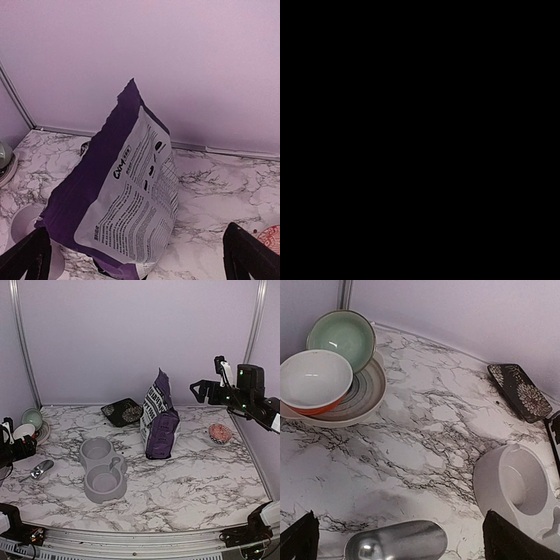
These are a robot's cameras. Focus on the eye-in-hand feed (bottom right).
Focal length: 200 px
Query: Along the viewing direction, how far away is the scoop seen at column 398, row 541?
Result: approx. 19.5 cm
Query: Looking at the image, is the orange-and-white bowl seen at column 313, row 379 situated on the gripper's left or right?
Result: left
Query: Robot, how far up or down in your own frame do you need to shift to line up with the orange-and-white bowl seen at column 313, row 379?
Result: 3.1 cm up
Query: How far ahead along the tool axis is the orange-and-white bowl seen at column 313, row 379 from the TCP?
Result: approx. 22.6 cm
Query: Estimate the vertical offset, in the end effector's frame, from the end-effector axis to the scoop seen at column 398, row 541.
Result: 11.5 cm down
